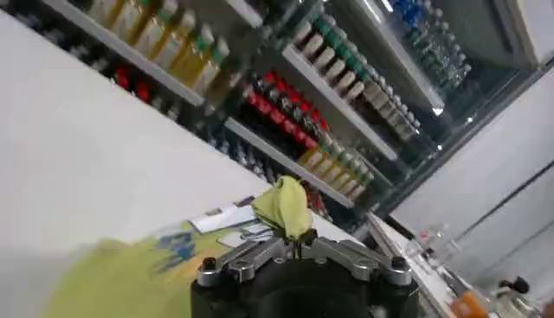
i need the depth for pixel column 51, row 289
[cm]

Around 21.3 centimeters.

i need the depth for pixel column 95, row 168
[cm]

Around 33.5 centimeters.

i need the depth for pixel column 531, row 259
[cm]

Around 404.7 centimeters.

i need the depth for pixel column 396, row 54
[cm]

Around 128.0 centimeters.

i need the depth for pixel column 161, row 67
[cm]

Around 99.3 centimeters.

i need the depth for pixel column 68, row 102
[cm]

Around 39.0 centimeters.

